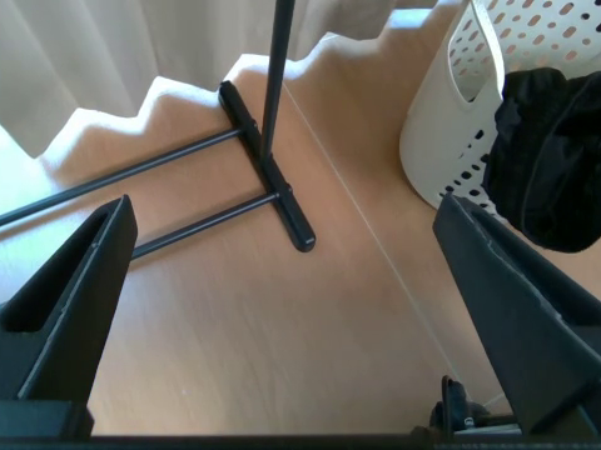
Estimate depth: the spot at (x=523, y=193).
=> about 53.6 cm
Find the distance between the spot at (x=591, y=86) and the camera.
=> about 54.9 cm
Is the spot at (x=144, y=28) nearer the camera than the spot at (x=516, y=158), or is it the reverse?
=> the spot at (x=516, y=158)
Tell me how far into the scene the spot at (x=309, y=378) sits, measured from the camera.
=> about 73.8 cm
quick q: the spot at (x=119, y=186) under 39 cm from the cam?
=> no
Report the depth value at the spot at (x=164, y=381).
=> about 69.8 cm
